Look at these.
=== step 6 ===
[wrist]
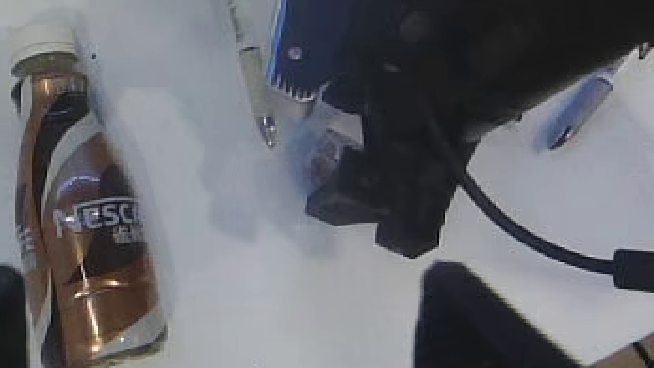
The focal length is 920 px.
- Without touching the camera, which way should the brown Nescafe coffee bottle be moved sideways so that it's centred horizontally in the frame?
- Right.
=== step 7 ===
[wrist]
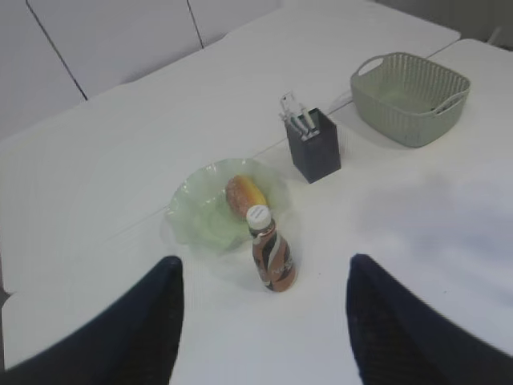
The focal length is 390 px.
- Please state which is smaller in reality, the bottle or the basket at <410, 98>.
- The bottle.
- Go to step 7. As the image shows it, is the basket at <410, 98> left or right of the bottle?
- Right.
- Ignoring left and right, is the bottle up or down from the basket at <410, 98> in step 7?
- Down.
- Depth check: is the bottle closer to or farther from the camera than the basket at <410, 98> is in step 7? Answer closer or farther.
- Closer.
